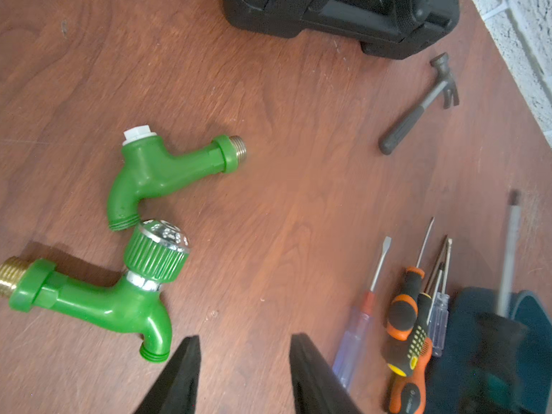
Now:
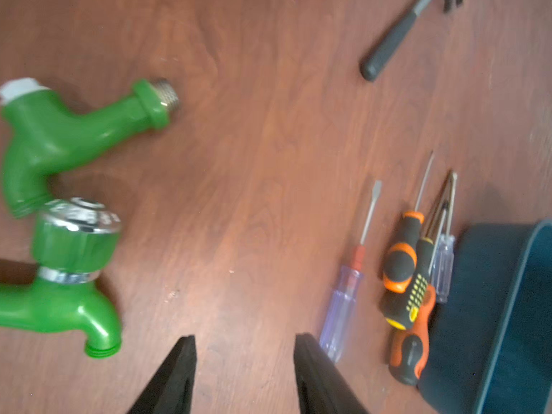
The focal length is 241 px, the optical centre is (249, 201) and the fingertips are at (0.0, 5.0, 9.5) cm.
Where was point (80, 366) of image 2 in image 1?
[129, 368]
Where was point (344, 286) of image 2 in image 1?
[355, 327]
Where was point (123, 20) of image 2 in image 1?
[210, 88]
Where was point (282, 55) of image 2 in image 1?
[320, 126]
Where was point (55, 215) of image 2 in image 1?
[152, 232]
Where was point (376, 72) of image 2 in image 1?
[391, 148]
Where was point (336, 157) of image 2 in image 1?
[355, 213]
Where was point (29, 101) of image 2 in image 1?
[145, 143]
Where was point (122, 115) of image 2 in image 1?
[206, 161]
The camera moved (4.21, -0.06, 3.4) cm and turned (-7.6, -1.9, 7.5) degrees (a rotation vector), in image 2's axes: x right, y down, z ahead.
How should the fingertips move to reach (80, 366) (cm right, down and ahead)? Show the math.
Match in image 1: (129, 368)
Lens distortion: small
Without the rotation = (129, 368) rotated by (7.6, 1.9, -7.5) degrees = (166, 335)
Shift in x = 166 − 80 = 86 px
Pixels from centre = 166 − 249 = -83 px
Depth = (focal length × move right − pixels from centre × move ahead) ÷ shift = (241 × 4.21 − (-83) × 3.4) ÷ 86 = (1014.61 − (-282.2)) ÷ 86 = 1296.81 ÷ 86 = 15.1 cm
Right of the camera ≈ -10.7 cm
Down from the camera ≈ 9.7 cm
From the fingertips = (right, down, depth) − fingertips = (-10.7, 9.7, 15.1) − (0.0, 5.0, 9.5) = (-10.7, 4.7, 5.6) cm
Between the fingers? no
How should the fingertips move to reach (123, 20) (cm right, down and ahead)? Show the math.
Match in image 1: (210, 88)
Lens distortion: small
Without the rotation = (210, 88) rotated by (7.6, 1.9, -7.5) degrees = (198, 53)
Shift in x = 198 − 123 = 75 px
Pixels from centre = 198 − 249 = -51 px
Depth = (focal length × move right − pixels from centre × move ahead) ÷ shift = (241 × 4.21 − (-51) × 3.4) ÷ 75 = (1014.61 − (-173.4)) ÷ 75 = 1188.01 ÷ 75 = 15.8 cm
Right of the camera ≈ -8.3 cm
Down from the camera ≈ -11.2 cm
From the fingertips = (right, down, depth) − fingertips = (-8.3, -11.2, 15.8) − (0.0, 5.0, 9.5) = (-8.3, -16.2, 6.3) cm
Between the fingers? no
